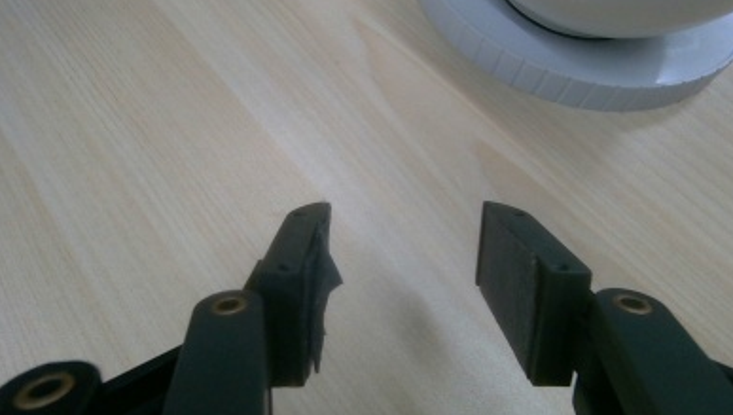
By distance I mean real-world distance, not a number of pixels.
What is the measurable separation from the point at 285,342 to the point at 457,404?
0.259 feet

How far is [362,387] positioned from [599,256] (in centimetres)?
9.9

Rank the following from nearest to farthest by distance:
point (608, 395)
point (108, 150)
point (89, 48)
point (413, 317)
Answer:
point (608, 395)
point (413, 317)
point (108, 150)
point (89, 48)

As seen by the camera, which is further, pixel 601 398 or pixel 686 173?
pixel 686 173

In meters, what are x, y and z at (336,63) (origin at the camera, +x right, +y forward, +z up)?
(-0.014, 0.184, 0.065)

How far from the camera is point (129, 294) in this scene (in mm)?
135

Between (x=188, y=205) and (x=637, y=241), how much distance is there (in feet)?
0.555

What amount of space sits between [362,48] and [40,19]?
0.146 meters

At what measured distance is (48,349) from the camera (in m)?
0.126

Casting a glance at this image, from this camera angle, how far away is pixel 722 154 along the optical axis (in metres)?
0.177

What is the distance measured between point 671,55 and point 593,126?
4.7 centimetres

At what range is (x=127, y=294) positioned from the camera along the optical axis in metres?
0.135

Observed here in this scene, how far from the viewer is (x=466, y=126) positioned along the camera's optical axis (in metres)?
0.174

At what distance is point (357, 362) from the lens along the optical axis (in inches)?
5.15

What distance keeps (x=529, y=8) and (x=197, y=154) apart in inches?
5.76

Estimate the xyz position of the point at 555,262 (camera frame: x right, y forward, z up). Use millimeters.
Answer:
(34, 73, -10)

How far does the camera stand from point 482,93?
182 millimetres

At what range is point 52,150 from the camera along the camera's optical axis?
0.157 meters

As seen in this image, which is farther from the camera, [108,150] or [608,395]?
[108,150]

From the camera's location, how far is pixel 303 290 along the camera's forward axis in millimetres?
73

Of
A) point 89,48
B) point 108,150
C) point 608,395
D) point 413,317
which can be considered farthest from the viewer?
point 89,48

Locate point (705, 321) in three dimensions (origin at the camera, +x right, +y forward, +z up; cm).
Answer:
(12.0, 14.4, -4.0)

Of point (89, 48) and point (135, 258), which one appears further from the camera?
point (89, 48)
